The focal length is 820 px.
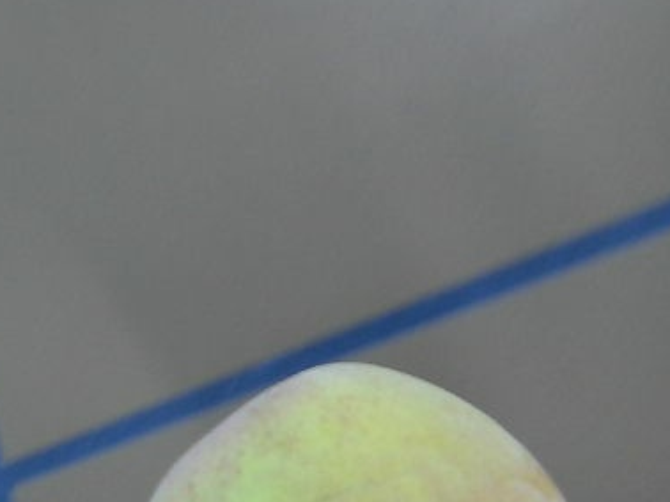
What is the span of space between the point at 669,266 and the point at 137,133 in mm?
209

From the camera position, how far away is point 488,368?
0.304 meters

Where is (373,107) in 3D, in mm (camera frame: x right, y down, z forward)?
(15, -55, 314)

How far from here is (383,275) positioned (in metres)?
0.312

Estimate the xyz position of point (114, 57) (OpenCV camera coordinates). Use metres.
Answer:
(-0.093, -0.082, 0.336)

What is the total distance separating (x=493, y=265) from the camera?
0.997ft

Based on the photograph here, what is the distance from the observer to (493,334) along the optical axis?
304 millimetres

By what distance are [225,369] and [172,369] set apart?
0.022 m

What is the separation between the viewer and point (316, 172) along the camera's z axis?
318 millimetres

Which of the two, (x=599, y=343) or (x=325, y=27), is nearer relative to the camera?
(x=599, y=343)

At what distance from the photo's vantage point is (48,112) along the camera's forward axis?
1.121 ft

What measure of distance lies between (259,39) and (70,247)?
11.7 centimetres

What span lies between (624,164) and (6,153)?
0.251 m

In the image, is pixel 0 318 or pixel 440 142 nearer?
pixel 440 142

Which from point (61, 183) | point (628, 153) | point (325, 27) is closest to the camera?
point (628, 153)

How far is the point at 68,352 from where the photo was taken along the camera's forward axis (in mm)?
337

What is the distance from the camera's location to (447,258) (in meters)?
0.307

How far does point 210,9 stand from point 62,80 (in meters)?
0.072

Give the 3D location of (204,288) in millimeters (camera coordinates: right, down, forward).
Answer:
(-52, 15, 326)

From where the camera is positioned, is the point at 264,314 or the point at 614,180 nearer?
the point at 614,180

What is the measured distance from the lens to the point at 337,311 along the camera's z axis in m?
0.315

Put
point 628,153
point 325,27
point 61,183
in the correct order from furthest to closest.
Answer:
1. point 61,183
2. point 325,27
3. point 628,153

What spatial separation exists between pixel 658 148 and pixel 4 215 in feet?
0.860
